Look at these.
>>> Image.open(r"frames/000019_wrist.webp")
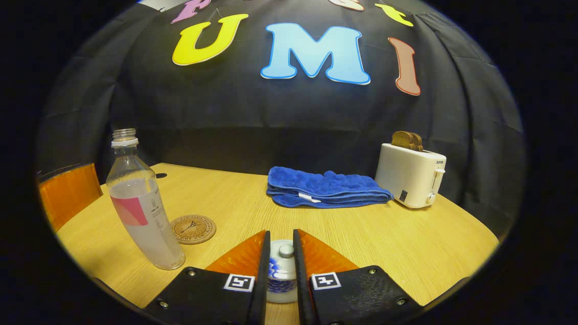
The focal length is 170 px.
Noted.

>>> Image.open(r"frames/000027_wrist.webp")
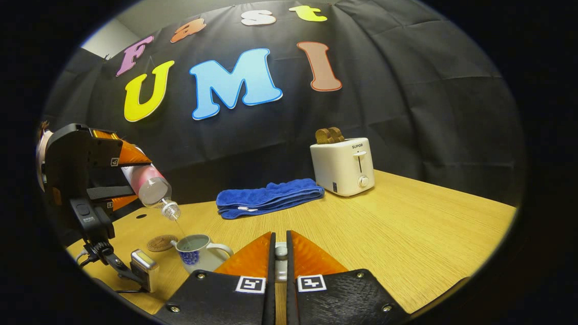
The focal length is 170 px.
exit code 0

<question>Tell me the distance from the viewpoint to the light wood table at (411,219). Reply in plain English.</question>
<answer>Roughly 22.5cm.</answer>
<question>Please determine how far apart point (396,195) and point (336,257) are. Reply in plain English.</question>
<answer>My estimate is 26.6cm.</answer>
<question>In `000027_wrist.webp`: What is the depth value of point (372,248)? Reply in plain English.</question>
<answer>Roughly 19.2cm from the viewpoint.</answer>
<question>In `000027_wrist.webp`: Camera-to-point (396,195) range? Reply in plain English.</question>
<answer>Around 35.1cm.</answer>
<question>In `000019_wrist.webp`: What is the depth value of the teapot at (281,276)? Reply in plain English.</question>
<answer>Looks like 9.6cm.</answer>
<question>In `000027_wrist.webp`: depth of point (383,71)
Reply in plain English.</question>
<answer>Point (383,71) sits about 60.1cm away.</answer>
